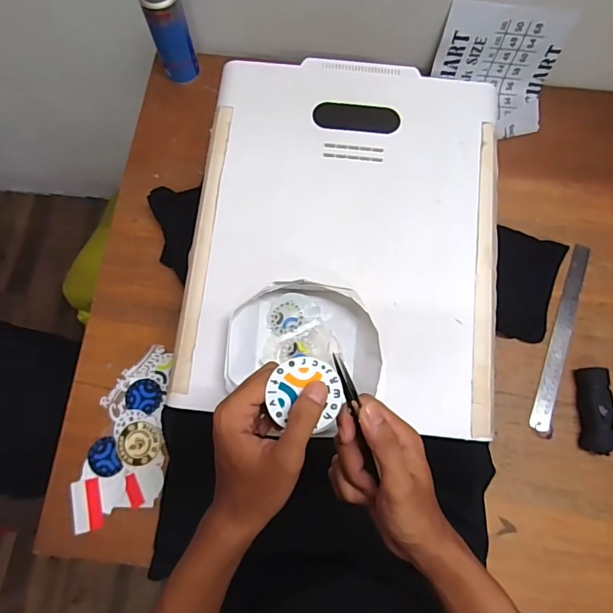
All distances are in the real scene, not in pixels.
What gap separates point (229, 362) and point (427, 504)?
0.272 meters

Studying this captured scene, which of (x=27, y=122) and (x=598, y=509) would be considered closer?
(x=598, y=509)

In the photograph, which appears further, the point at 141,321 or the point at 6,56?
the point at 6,56

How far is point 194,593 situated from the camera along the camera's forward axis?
32.7 centimetres

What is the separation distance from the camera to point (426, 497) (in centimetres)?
33.7

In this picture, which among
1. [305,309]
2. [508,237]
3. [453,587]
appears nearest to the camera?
[453,587]

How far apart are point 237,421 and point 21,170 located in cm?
190.6

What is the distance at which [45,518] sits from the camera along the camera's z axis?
652 mm

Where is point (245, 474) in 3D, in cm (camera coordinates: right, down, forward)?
(-4.5, 12.4, 32.9)

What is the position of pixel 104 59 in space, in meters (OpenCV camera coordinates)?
(-0.783, -0.957, 1.726)

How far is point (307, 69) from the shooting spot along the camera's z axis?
65.3 cm

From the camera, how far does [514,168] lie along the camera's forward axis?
0.814 m

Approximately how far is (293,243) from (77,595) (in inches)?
54.41

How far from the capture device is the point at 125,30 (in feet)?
5.689

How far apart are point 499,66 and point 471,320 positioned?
538 millimetres

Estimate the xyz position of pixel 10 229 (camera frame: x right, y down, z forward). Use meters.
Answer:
(-1.116, -0.291, 1.676)

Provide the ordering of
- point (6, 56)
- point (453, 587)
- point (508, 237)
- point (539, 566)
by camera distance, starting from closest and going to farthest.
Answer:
point (453, 587)
point (539, 566)
point (508, 237)
point (6, 56)

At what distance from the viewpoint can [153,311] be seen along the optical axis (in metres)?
0.732

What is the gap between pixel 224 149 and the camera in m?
0.622

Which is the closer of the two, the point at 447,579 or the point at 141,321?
the point at 447,579

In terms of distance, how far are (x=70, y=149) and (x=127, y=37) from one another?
49.0 centimetres

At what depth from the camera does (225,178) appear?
608 mm

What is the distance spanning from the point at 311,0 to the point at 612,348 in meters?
0.841
